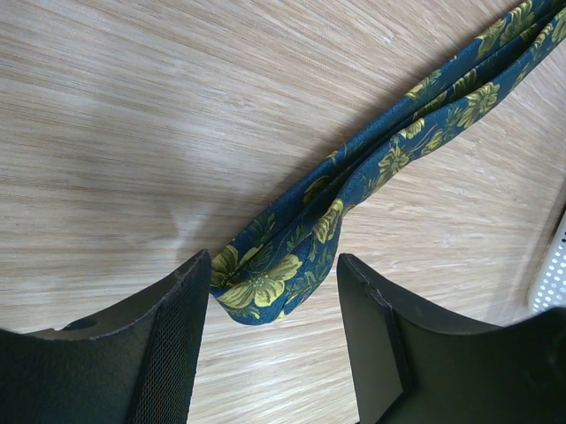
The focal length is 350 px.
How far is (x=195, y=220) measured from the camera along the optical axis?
0.162 meters

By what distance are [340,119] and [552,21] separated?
0.686 feet

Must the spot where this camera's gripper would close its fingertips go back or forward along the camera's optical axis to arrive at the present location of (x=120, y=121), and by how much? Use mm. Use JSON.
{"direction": "back", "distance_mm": 19}

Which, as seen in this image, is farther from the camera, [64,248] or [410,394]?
[64,248]

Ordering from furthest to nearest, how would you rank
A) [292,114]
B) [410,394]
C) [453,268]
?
[453,268]
[292,114]
[410,394]

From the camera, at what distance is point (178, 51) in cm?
13.4

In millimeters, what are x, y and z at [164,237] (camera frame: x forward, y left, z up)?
(155, 53, -10)

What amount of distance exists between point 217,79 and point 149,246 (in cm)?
7.8

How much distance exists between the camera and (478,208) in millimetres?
341

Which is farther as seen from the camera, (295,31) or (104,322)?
(295,31)

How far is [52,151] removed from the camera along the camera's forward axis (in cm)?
12.0

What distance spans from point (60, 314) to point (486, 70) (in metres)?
0.297

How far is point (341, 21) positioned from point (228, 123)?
81 millimetres

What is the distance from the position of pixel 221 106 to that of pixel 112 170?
0.053 m

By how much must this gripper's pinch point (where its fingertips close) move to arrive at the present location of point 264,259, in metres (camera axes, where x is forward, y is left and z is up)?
(0.034, 0.007, -0.006)

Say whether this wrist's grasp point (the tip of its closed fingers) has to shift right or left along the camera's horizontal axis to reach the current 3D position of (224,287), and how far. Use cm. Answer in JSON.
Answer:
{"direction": "left", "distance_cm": 2.6}

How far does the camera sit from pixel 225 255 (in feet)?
0.563

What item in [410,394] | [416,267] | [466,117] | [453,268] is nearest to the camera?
[410,394]

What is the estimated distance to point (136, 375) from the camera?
6.9 centimetres

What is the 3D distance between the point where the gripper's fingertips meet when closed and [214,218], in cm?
3.9

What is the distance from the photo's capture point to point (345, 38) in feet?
0.589

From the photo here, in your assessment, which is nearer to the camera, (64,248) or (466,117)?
(64,248)

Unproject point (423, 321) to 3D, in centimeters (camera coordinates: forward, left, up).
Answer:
(7.3, -3.0, -2.3)

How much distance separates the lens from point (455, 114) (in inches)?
8.89

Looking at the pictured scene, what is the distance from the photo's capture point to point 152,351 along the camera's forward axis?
3.07 inches

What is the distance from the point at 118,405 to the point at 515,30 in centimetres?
32.7

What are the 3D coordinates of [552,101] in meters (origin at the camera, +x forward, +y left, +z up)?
(0.365, -0.286, 0.120)
